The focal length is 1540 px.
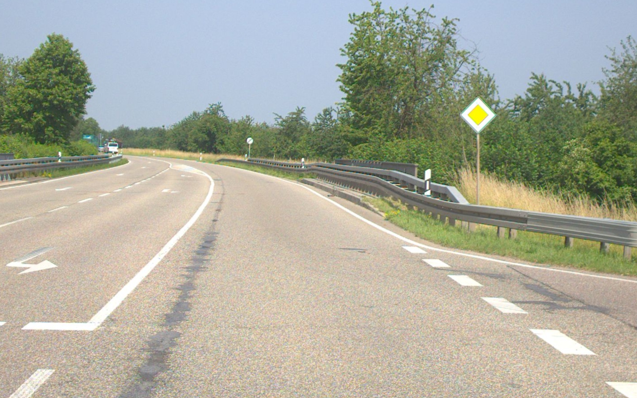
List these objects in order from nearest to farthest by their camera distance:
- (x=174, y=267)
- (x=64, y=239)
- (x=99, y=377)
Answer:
(x=99, y=377), (x=174, y=267), (x=64, y=239)

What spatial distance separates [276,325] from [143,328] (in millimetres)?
1101

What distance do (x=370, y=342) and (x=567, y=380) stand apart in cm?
196

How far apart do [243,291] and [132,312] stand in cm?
218

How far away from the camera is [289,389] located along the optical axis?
9.27 m

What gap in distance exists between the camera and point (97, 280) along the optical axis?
15.8 metres

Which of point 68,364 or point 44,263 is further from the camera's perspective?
point 44,263

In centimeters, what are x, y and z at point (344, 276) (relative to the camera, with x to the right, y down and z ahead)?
(29, 85, 1686)

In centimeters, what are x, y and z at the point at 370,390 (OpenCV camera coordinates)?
(32, 116, 938)

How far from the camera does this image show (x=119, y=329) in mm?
11858

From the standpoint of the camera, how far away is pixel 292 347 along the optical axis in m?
11.1

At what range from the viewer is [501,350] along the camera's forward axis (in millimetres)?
11249

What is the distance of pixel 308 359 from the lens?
10.4m

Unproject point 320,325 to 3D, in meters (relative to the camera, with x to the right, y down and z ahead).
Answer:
(0.02, 1.01, 12.40)

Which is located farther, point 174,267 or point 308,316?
point 174,267

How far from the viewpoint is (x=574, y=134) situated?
73784 millimetres

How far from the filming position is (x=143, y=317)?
1268 cm

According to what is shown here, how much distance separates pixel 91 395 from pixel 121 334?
2585 millimetres

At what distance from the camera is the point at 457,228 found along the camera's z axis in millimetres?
26166

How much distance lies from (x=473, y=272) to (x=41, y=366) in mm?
8749

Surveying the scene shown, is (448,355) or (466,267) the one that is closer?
(448,355)

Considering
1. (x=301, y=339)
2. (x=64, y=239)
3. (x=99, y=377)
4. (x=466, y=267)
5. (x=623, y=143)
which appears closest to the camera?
(x=99, y=377)

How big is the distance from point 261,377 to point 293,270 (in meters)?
7.66
